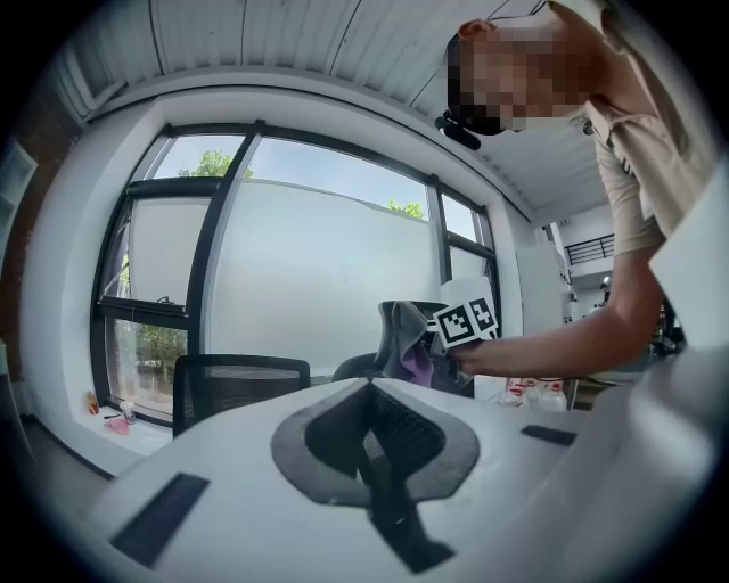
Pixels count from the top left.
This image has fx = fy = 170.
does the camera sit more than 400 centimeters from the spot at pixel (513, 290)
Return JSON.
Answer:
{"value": false}
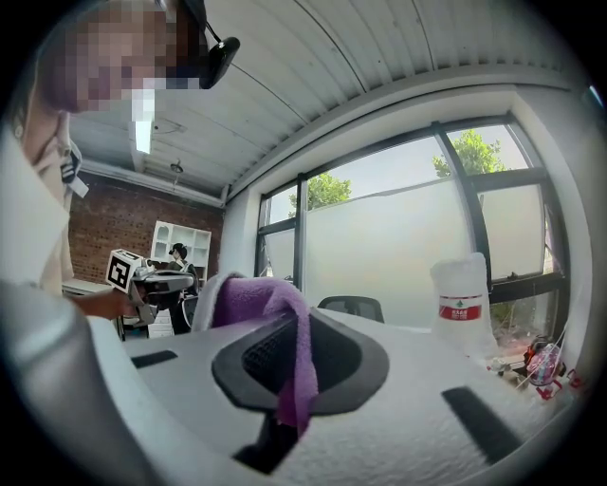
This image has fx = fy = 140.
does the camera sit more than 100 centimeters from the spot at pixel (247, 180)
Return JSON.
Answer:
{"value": true}
